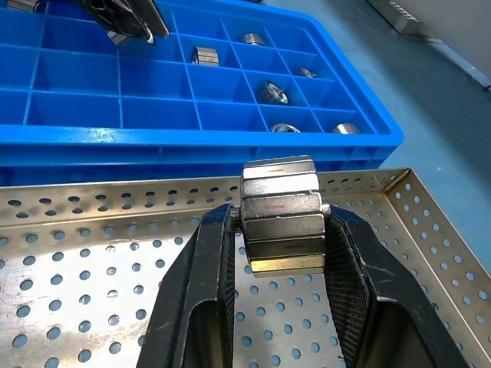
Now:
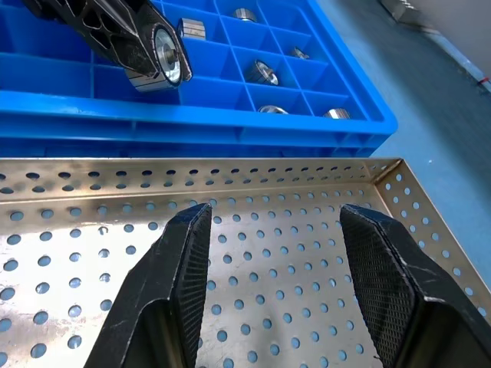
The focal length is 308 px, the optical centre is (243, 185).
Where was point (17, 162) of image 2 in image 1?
[60, 187]
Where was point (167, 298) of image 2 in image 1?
[215, 299]
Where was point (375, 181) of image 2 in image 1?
[385, 190]
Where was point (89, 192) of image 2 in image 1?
[121, 212]
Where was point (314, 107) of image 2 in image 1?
[323, 123]
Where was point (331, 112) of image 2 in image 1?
[340, 127]
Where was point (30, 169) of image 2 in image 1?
[71, 193]
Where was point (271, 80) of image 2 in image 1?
[281, 100]
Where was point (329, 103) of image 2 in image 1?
[337, 119]
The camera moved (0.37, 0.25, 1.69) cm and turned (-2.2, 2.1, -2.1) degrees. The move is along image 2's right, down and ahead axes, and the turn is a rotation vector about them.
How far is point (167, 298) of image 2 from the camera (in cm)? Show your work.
Match in image 1: (215, 299)
Lens distortion: small
Without the rotation = (215, 299) rotated by (2.2, -2.1, 2.1) degrees = (200, 285)
Disparity in x = 200 - 167 = 33 px
Pixels from centre = 200 - 243 = -43 px
Depth = (focal length * move right - pixels from centre * move ahead) / disparity = (308 * 0.37 - (-43) * 1.69) / 33 = (113.96 - (-72.67)) / 33 = 186.63 / 33 = 5.7 cm
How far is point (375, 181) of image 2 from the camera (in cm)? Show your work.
Match in image 1: (385, 190)
Lens distortion: small
Without the rotation = (385, 190) rotated by (2.2, -2.1, 2.1) degrees = (371, 183)
Disparity in x = 371 - 375 = -4 px, too small to triangulate
Depth: about 29.8 cm
